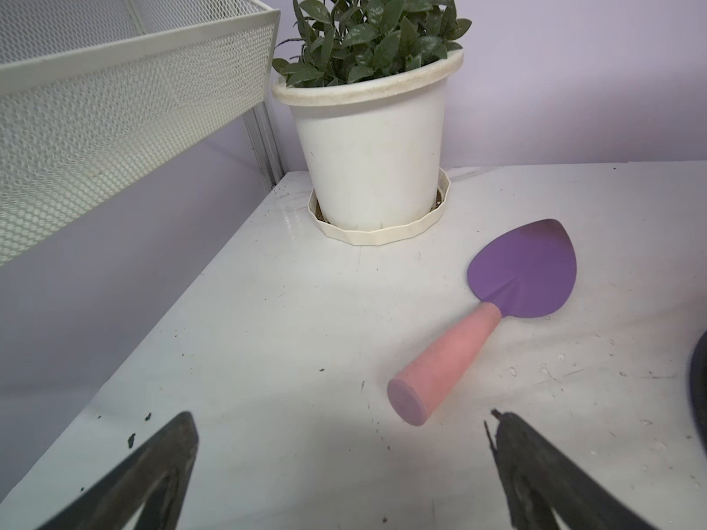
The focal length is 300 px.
Input: Which sits closer to the camera, the spot at pixel (x=413, y=474) or the spot at pixel (x=439, y=279), in this frame?
Output: The spot at pixel (x=413, y=474).
Input: What's nearer the camera in this picture, the spot at pixel (x=48, y=466) or the spot at pixel (x=11, y=172)?
Output: The spot at pixel (x=11, y=172).
Input: Is the spot at pixel (x=309, y=85) at a shallower depth than the spot at pixel (x=264, y=294)?
Output: Yes.
Input: Quick sanity check: the spot at pixel (x=0, y=372) more than 13cm out from the camera?
Output: Yes.
